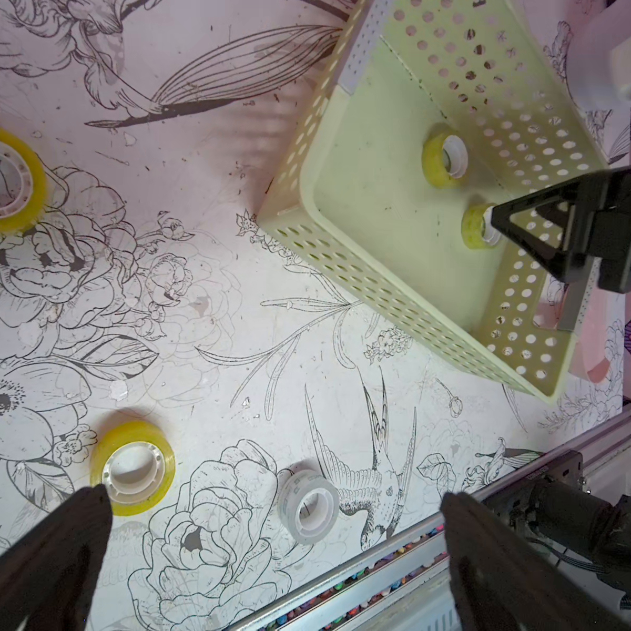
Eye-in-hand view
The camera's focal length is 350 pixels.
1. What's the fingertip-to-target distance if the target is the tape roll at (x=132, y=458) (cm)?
From the fingertips, the distance to the tape roll at (x=132, y=458) comes to 16.4 centimetres.
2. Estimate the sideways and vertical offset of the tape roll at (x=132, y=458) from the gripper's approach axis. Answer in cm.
The in-plane displacement from the gripper axis to the tape roll at (x=132, y=458) amounts to 9.3 centimetres to the left and 9.2 centimetres down.
